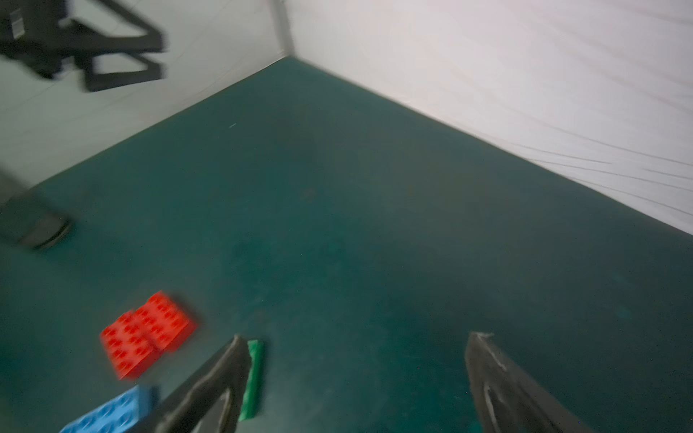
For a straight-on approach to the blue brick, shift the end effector 0.232 metres left and 0.187 metres down.
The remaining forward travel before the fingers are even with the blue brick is 0.068 metres.
